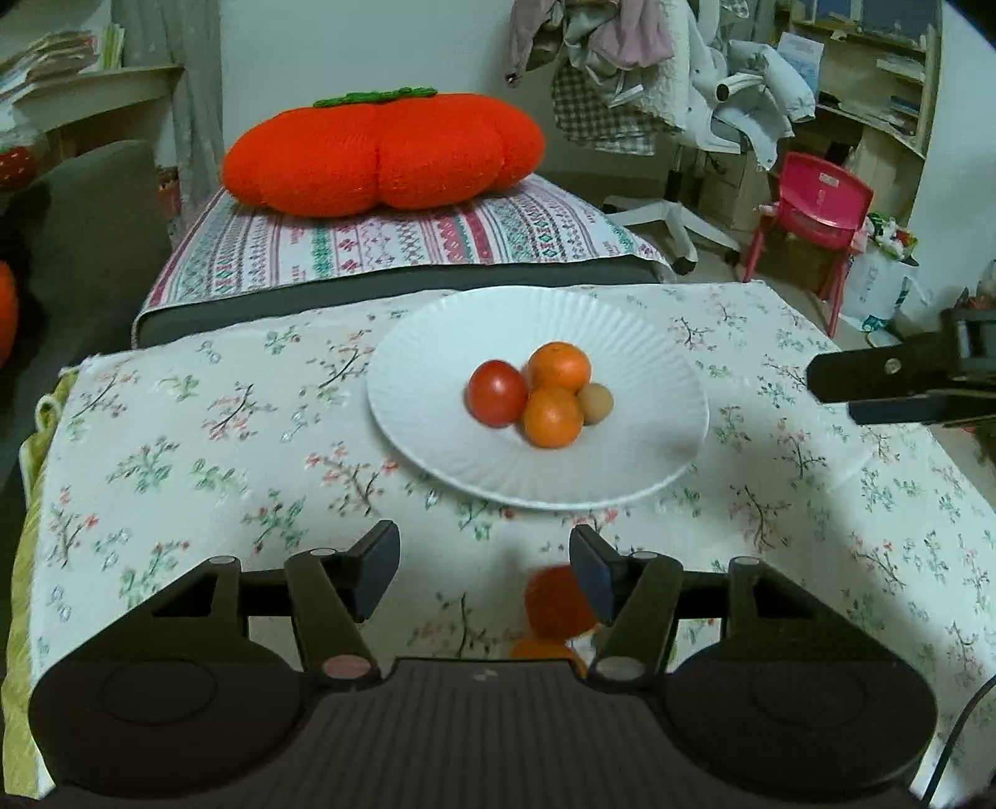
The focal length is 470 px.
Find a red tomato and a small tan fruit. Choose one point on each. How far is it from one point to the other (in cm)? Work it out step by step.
Red tomato: at (497, 394), depth ≈ 27.4 cm
Small tan fruit: at (596, 403), depth ≈ 28.2 cm
Difference across the image ≈ 6.2 cm
Depth difference = 28.2 - 27.4 = 0.8 cm
Distance = sqrt(difference across the image^2 + depth difference^2) = sqrt(6.2^2 + 0.8^2) = 6.3 cm
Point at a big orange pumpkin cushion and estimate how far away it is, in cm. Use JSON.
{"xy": [380, 153], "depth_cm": 35.2}
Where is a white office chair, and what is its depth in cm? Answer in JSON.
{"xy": [679, 206], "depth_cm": 133.9}
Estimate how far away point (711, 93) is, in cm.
85.0
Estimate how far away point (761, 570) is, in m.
0.08
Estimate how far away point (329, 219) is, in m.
0.41
